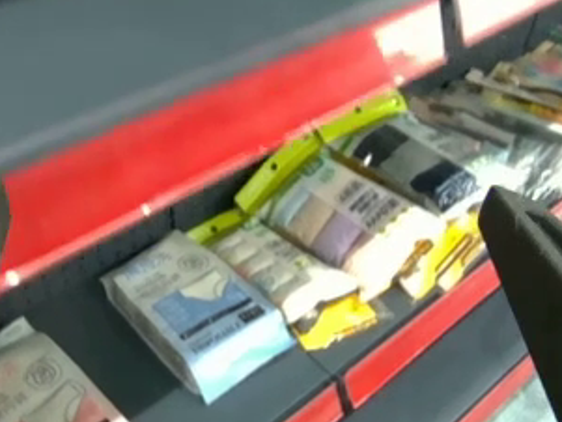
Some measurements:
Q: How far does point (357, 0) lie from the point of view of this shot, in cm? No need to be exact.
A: About 34 cm
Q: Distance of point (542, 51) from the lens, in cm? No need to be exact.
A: About 119 cm
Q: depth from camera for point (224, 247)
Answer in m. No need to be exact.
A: About 0.75 m
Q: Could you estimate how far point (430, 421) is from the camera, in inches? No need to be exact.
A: About 41 in
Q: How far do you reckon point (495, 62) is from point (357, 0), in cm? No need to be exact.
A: About 90 cm
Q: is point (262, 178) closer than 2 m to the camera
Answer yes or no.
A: Yes
